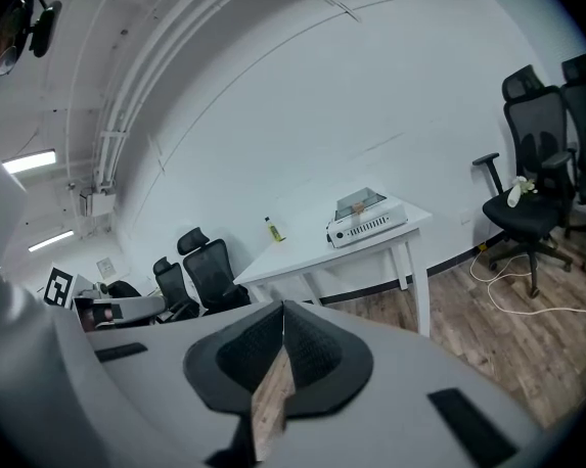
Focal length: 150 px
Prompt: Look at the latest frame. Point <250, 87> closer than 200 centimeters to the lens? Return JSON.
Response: {"value": true}

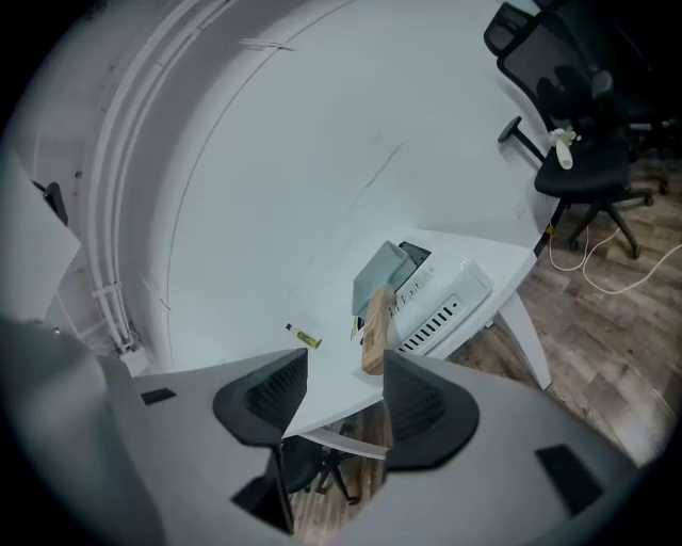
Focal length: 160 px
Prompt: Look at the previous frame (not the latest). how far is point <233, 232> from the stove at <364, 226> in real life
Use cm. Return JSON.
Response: {"value_cm": 130.4}

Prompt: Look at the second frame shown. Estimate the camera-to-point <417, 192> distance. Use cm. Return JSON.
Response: {"value_cm": 72.0}

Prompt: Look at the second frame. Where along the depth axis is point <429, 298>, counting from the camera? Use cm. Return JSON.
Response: {"value_cm": 21.0}

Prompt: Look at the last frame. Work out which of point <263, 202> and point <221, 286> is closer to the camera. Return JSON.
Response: {"value": "point <263, 202>"}

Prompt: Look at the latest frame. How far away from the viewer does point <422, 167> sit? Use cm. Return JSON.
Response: {"value_cm": 68.0}

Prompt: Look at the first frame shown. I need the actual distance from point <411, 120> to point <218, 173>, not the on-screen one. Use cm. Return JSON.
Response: {"value_cm": 163.4}

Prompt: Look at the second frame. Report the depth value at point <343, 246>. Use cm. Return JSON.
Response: {"value_cm": 84.1}

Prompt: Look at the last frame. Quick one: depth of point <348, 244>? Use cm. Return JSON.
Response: {"value_cm": 83.4}

